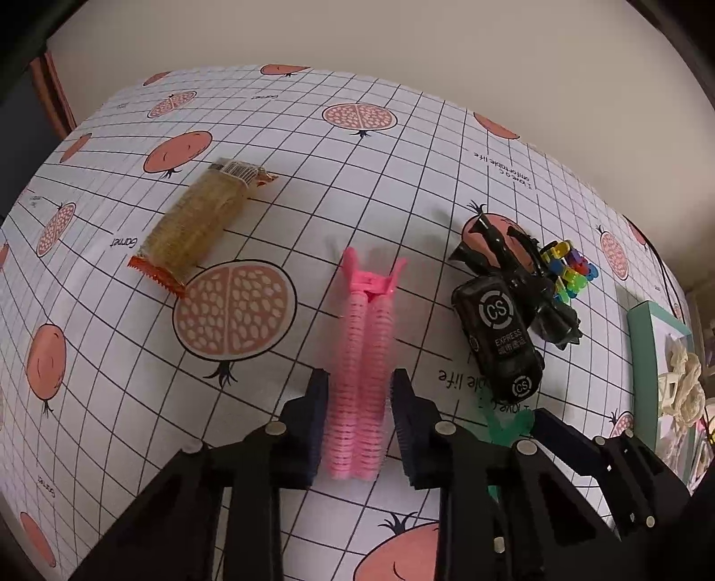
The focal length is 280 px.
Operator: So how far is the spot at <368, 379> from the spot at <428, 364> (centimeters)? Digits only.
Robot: 3.8
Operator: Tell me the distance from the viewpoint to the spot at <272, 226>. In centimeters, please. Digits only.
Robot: 15.9
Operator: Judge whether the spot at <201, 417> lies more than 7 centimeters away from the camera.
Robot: Yes
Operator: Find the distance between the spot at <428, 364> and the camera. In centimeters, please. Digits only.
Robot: 13.9
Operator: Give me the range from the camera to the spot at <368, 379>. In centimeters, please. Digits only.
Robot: 11.9
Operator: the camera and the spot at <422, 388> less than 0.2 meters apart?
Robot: Yes
